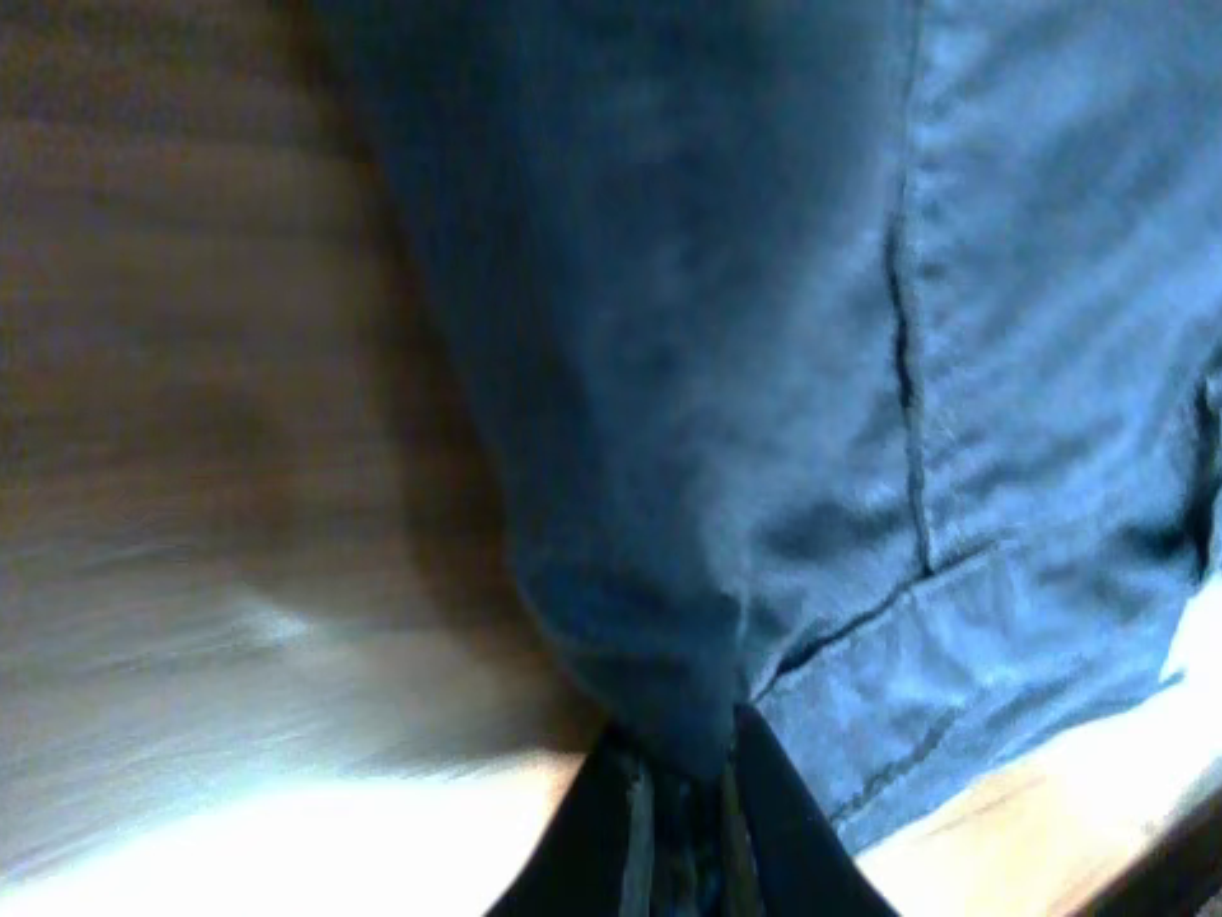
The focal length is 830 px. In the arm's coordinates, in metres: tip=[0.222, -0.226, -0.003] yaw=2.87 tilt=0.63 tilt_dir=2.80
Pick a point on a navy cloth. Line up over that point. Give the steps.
Navy cloth: pixel (887, 332)
Going straight down, the gripper lands at: (625, 697)
Offset right in the image ≈ 0.040 m
Offset up in the image ≈ 0.040 m
Image right, in the arm's axes = (cos(yaw), sin(yaw)) = (cos(2.87), sin(2.87)) = (-0.963, 0.268)
Image up, in the arm's axes = (-sin(yaw), cos(yaw)) = (-0.268, -0.963)
Move = offset right · image right + offset up · image up = 0.040 · (-0.963, 0.268) + 0.040 · (-0.268, -0.963) = (-0.049, -0.028) m
New position = tip + move = (0.222, -0.226) + (-0.049, -0.028) = (0.173, -0.254) m
Distance to move = √((-0.049)² + (-0.028)²) = 0.056 m
Lined up to begin with (within 0.02 m)? 0.056 ≥ 0.02, so no
